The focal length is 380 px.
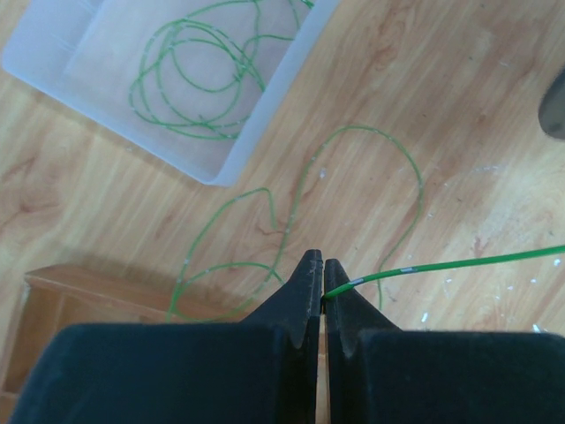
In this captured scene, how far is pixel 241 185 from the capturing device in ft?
1.080

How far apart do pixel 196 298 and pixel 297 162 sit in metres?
0.144

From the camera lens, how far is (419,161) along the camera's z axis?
316mm

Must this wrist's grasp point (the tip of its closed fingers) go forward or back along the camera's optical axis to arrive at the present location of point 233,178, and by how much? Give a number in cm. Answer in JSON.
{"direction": "forward", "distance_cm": 17.0}

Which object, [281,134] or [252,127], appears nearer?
[252,127]

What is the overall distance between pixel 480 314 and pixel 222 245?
9.13 inches

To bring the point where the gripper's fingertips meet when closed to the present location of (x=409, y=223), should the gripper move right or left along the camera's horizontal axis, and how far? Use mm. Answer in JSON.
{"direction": "right", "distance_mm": 92}

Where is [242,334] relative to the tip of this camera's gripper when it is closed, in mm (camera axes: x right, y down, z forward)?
(-20, -9, -113)

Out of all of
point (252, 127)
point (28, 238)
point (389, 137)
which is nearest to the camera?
point (252, 127)

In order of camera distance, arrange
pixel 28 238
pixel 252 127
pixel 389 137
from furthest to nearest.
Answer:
pixel 28 238, pixel 389 137, pixel 252 127

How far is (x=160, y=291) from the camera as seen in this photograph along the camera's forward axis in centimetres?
33.1

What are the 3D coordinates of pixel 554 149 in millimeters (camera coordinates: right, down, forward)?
(236, -54, 305)

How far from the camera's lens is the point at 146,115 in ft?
1.086

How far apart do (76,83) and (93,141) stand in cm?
4.9

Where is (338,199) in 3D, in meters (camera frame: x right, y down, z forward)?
(0.048, -0.011, 0.322)

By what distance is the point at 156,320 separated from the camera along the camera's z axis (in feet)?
0.964

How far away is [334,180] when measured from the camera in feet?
1.057

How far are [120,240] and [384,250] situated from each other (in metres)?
0.225

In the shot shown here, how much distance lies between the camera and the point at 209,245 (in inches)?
13.09

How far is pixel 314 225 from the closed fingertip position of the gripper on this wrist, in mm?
177

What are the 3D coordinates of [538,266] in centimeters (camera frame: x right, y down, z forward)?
(22.4, 4.7, 30.8)

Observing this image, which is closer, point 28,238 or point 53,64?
point 53,64

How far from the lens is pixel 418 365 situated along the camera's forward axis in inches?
1.24

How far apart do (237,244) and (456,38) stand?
257 mm

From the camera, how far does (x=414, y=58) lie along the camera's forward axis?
314mm

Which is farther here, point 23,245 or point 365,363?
point 23,245
